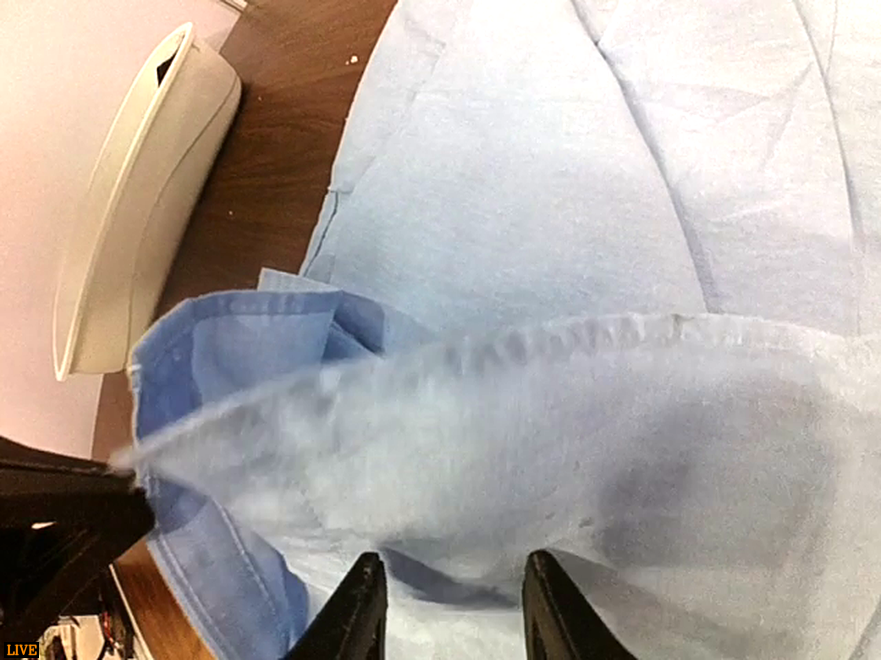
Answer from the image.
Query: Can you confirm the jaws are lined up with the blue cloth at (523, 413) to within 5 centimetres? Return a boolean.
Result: True
